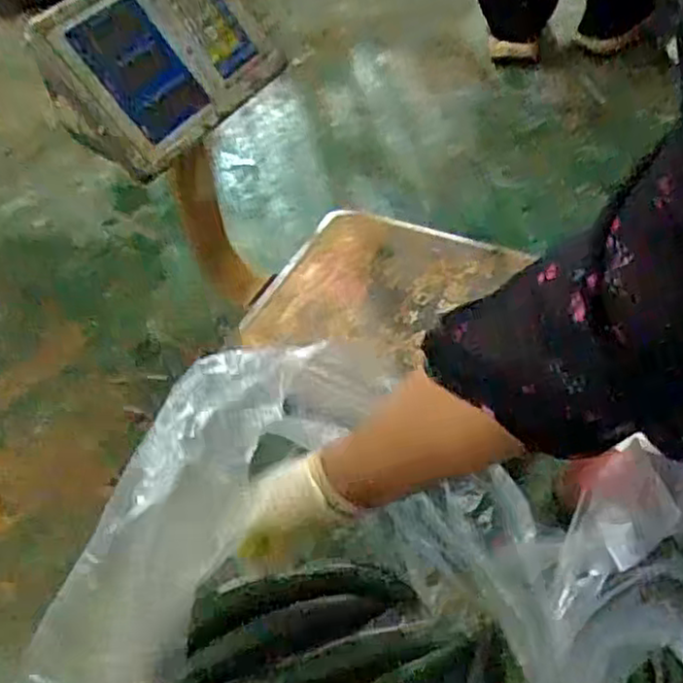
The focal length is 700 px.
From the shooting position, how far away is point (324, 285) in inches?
33.38

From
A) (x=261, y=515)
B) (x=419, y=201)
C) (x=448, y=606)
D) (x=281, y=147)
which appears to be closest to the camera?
(x=261, y=515)

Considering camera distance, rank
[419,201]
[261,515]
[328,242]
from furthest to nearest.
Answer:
[419,201], [328,242], [261,515]

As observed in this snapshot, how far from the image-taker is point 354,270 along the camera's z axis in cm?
85.7

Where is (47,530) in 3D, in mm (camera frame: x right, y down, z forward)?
(-350, 226, 820)

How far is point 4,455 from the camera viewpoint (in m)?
0.87

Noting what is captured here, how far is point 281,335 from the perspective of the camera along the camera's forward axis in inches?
32.20

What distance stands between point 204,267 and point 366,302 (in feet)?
0.82

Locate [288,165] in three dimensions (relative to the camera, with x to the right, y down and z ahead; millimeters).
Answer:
(-95, -312, 1276)

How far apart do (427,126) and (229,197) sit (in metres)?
0.42

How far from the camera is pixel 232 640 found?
61.6 centimetres

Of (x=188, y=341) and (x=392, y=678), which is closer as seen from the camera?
(x=392, y=678)

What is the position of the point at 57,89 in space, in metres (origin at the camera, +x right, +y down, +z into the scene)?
(-0.249, -0.220, 0.640)

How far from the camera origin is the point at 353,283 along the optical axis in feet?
2.78

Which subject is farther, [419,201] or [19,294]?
[419,201]

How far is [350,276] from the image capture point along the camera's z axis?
2.804ft

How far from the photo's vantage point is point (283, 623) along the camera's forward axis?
62.6 centimetres

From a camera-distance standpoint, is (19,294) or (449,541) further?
(19,294)

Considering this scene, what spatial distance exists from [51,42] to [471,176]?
2.127ft

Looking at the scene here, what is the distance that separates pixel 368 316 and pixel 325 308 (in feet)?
0.20

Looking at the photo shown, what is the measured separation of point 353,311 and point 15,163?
31.27 inches

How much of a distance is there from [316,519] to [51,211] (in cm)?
82.3

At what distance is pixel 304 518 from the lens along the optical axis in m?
0.52
